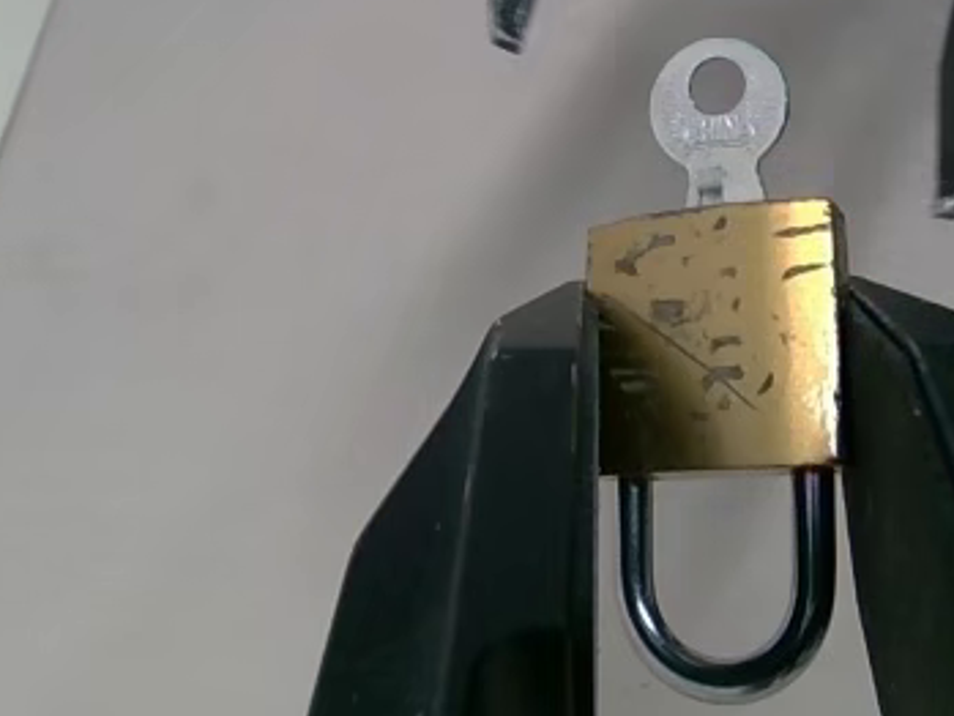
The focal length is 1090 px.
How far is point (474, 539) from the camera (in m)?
0.07
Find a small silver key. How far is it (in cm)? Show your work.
Location: (720, 148)
Edge pixels: (651, 122), (785, 122)
Apparent span = 785 - 651 = 134 px
Actual span ~ 1.4 cm
Depth = focal length * actual span / apparent span = 1090 * 1.4 / 134 = 11.4 cm
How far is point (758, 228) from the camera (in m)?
0.10
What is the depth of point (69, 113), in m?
0.35
